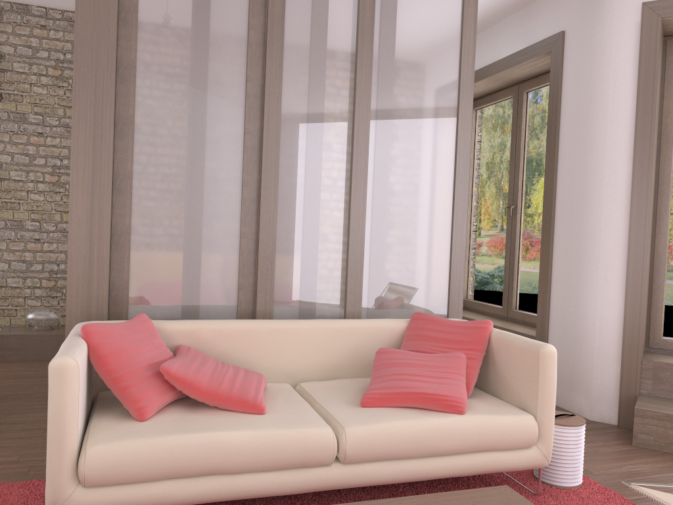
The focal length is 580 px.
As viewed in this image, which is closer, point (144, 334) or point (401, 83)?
point (144, 334)

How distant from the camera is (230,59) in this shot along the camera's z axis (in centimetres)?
333

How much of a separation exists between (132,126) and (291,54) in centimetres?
100

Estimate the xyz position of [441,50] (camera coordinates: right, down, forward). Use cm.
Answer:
(66, -126, 365)

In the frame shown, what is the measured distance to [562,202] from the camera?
4.47 meters

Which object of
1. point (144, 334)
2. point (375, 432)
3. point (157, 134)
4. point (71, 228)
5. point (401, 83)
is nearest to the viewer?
point (375, 432)

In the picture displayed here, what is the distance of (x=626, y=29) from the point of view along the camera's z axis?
4.00 meters

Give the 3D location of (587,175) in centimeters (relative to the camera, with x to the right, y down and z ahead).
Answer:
(182, -56, 422)

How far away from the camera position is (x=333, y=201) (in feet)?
11.5

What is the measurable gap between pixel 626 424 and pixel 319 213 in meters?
2.56

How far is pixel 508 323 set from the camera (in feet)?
17.7

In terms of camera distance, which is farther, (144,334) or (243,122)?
(243,122)

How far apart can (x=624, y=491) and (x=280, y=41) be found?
3035mm

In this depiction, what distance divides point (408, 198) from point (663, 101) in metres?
2.12

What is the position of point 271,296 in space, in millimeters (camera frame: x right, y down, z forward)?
(-382, 259, 3407)

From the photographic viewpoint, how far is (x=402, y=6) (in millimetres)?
3554

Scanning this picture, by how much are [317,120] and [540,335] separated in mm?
2532

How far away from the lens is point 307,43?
3.42 m

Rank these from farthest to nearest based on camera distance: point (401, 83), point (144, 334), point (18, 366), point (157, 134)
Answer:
point (18, 366), point (401, 83), point (157, 134), point (144, 334)

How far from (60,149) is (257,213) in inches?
123

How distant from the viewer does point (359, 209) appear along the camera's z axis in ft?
11.5

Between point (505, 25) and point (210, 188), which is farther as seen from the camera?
point (505, 25)

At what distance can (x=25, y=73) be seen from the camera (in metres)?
5.42
